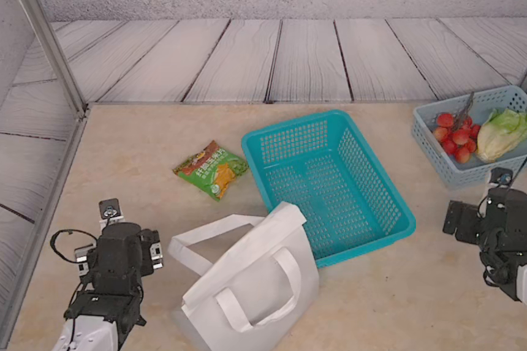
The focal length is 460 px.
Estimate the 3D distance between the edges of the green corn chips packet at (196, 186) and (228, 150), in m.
0.110
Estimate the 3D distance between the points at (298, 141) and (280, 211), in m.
0.365
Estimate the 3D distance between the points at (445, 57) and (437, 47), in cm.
4.2
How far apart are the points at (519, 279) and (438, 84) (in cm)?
69.9
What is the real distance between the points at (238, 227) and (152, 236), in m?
0.185
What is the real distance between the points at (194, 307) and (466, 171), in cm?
64.3
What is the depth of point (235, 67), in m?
1.180
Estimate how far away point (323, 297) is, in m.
0.898
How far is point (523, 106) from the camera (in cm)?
114.9
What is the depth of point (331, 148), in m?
1.117
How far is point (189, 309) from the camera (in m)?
0.652
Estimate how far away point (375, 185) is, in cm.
98.3
